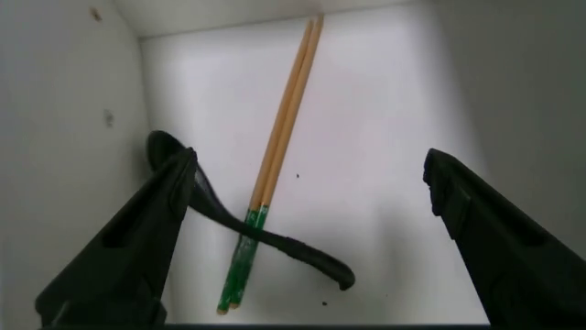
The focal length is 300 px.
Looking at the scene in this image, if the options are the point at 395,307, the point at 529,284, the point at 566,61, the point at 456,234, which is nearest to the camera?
the point at 529,284

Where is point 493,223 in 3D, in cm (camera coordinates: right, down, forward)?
(5.6, 1.5, 8.0)

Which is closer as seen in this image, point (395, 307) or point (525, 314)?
point (525, 314)

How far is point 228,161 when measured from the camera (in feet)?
0.728

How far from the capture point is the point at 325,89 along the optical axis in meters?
0.235

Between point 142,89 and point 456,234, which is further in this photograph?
point 142,89

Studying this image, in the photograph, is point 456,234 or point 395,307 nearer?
point 456,234

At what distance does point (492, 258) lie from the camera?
0.079m

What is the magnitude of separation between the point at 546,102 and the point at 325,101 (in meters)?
0.180

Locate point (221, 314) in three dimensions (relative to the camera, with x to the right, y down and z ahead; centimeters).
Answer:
(-4.7, 10.3, 20.7)

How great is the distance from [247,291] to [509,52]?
0.283 metres

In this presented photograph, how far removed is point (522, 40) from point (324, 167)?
20.1 centimetres

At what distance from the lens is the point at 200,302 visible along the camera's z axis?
21.0 cm

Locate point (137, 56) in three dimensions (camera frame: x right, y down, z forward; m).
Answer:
(-0.115, -0.084, 0.226)

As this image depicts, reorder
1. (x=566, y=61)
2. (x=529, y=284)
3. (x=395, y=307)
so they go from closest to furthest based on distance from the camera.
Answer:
(x=529, y=284) < (x=395, y=307) < (x=566, y=61)

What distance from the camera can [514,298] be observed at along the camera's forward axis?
0.071 m

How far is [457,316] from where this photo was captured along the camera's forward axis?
0.207 meters

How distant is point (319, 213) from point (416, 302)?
9.2cm

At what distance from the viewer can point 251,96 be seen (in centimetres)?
23.0

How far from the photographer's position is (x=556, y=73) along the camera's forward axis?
24.1 centimetres

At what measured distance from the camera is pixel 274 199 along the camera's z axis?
21.8 cm

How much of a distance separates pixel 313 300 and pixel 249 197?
0.278ft

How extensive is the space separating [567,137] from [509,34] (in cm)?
9.6
